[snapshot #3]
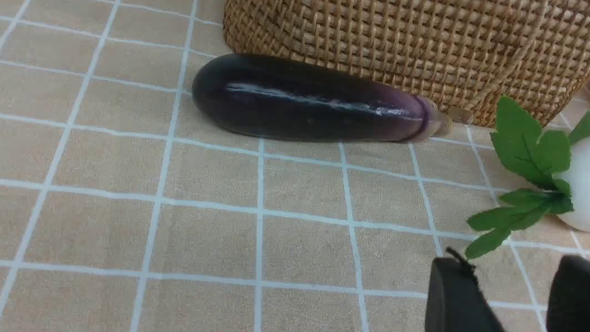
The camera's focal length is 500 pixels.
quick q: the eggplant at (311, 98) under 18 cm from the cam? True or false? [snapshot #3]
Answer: false
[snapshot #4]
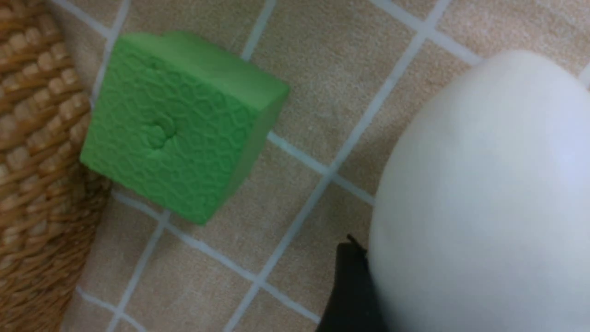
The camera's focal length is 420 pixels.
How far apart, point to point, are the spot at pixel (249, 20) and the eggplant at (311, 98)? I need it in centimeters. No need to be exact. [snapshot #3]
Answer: 8 cm
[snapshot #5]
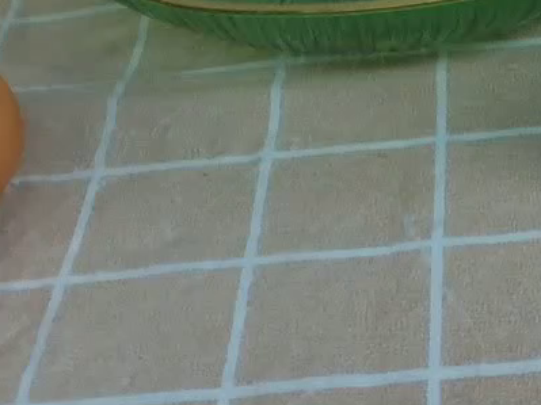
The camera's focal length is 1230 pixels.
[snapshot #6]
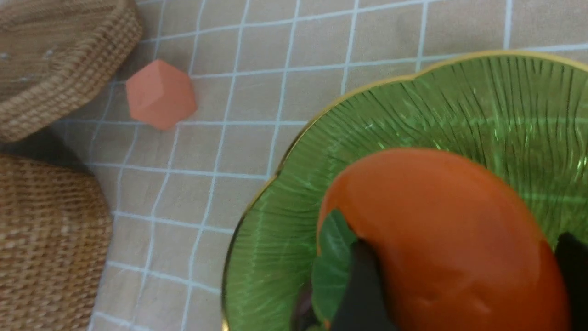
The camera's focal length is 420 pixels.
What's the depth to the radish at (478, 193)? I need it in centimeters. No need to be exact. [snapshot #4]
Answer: 8 cm
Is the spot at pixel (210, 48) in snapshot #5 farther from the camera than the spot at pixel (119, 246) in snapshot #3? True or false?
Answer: true
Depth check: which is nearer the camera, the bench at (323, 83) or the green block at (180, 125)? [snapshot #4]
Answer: the green block
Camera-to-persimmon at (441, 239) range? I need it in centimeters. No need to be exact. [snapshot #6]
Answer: 10 cm
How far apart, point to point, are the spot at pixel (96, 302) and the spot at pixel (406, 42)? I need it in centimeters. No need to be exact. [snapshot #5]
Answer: 11 cm
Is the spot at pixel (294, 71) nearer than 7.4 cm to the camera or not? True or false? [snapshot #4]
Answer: false
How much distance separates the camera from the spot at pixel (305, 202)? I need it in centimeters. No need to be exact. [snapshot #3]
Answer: 26 cm
